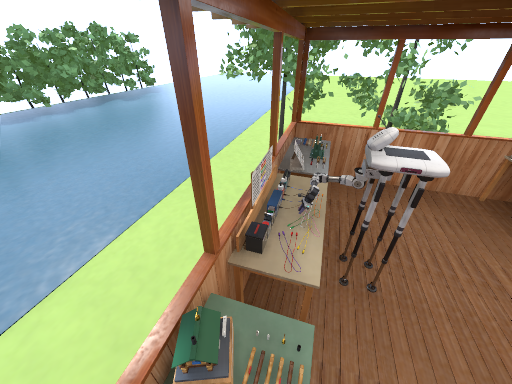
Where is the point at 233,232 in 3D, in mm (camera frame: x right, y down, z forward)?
(-171, 308, 1643)

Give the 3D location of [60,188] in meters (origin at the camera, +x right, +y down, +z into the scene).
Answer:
(-8.941, -0.160, 9.881)

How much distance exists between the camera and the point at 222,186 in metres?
10.151

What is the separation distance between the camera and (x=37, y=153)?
43.418 feet

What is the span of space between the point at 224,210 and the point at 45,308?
18.204ft

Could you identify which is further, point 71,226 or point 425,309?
point 71,226

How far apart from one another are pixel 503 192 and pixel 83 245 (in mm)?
10441

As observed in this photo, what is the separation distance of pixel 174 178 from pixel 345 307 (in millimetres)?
10052

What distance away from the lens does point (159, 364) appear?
3.175ft

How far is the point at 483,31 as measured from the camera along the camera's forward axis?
2760 millimetres

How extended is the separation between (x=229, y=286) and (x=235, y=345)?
0.674 m

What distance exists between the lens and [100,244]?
276.85 inches

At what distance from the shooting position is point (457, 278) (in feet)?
7.916

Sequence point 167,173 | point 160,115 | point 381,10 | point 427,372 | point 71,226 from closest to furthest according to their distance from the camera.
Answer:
point 427,372 < point 381,10 < point 71,226 < point 167,173 < point 160,115

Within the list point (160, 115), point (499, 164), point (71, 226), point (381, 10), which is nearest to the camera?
point (381, 10)

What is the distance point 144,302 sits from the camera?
17.867 ft

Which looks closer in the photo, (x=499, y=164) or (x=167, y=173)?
(x=499, y=164)

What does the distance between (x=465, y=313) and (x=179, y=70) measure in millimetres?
3107

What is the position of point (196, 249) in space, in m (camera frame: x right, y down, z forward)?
(-1.903, 1.839, 6.912)

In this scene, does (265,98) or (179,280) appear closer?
(179,280)

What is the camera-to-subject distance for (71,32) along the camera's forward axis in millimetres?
26288

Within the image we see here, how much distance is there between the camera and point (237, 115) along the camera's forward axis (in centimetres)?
2136.0

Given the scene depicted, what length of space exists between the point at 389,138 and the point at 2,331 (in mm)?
8203
